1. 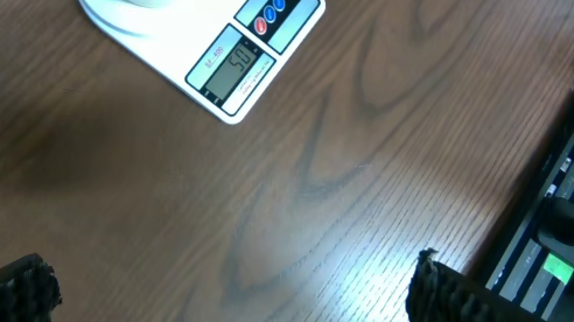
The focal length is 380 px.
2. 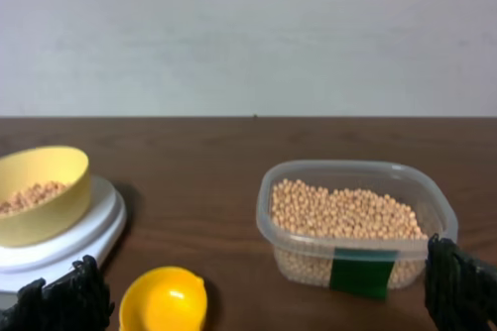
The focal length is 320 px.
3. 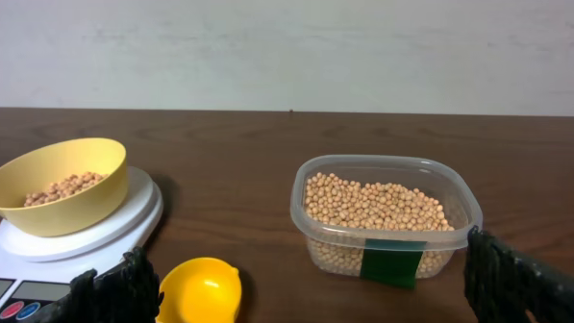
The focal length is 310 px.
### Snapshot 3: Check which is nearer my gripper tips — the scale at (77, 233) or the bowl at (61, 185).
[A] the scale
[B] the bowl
A

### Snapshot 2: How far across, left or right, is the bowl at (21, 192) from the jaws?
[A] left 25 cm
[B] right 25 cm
A

